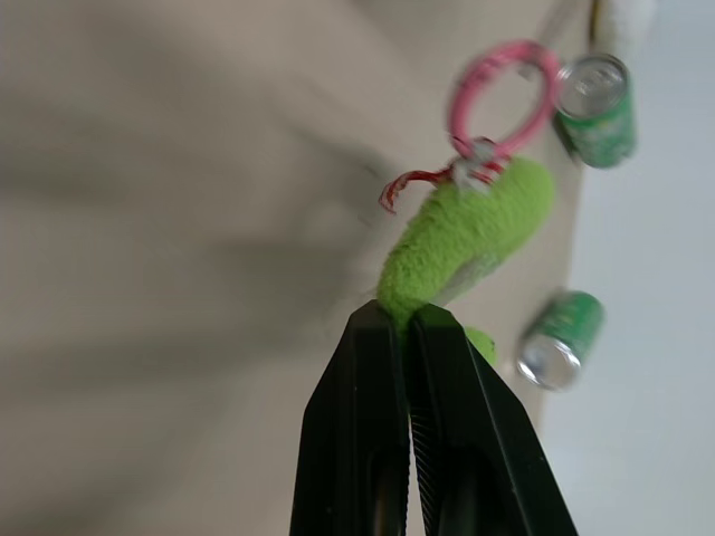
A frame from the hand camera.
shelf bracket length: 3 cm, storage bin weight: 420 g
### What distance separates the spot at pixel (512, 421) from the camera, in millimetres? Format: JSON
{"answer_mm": 65}

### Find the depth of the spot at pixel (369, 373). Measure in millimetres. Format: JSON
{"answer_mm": 69}

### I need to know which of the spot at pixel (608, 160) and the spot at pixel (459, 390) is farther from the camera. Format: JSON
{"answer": "spot at pixel (608, 160)"}

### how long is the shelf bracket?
3 cm

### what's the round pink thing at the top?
a ring

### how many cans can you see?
two

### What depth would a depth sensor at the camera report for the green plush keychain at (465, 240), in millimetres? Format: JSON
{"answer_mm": 90}

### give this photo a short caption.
a black gripper holds a fuzzy green toy above a pale surface.

